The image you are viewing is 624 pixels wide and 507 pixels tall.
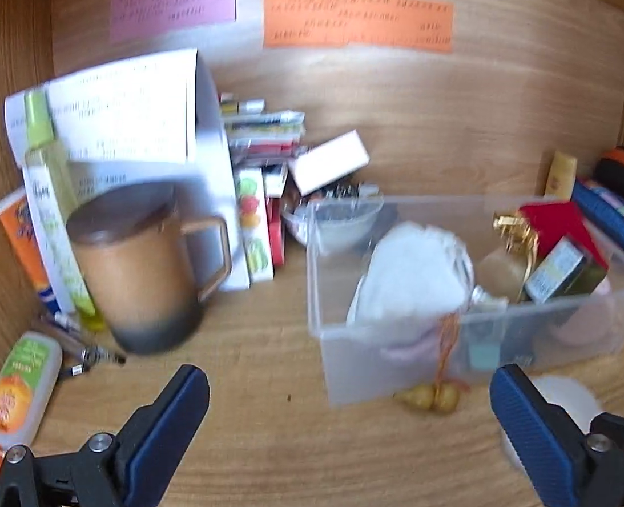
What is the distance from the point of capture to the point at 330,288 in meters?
0.32

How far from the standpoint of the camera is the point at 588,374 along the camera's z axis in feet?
0.66

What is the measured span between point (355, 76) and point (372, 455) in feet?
1.17

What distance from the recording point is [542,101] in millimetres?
361

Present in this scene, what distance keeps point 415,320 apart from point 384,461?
0.297ft

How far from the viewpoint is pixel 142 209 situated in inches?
8.58

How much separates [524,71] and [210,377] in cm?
48.0

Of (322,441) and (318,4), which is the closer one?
(322,441)

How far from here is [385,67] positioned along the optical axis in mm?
345

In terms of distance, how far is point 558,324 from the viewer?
7.12 inches

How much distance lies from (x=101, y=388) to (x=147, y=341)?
0.06m

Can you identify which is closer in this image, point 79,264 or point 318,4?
point 79,264

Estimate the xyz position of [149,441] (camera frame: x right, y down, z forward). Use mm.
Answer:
(-41, 45, 70)

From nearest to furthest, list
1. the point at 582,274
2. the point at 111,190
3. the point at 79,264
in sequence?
the point at 582,274
the point at 79,264
the point at 111,190

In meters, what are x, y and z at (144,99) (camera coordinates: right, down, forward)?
(-0.110, -0.099, 0.192)

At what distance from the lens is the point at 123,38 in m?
0.30

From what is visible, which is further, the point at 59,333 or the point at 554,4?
the point at 554,4

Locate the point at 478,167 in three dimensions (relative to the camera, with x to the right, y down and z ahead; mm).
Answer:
(212, -115, 409)

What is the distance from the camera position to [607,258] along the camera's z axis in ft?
0.72

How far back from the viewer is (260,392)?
0.23 m

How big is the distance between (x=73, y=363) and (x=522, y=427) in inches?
12.39

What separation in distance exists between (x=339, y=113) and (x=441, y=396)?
0.31 m

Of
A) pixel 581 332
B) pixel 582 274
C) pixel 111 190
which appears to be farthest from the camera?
pixel 111 190
